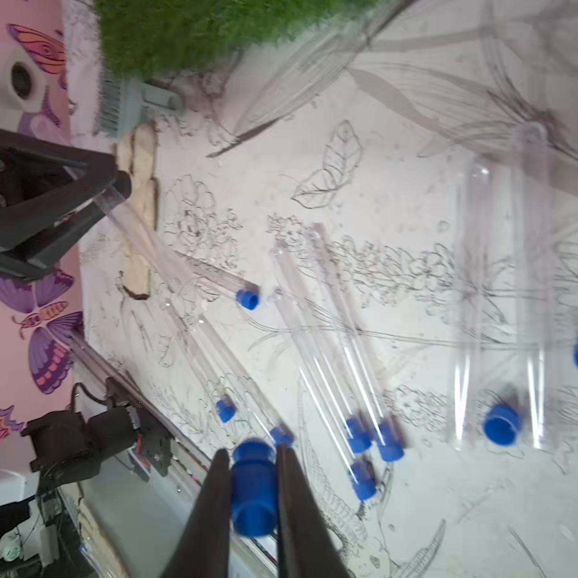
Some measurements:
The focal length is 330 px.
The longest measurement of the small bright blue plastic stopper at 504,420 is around 1.9 cm.
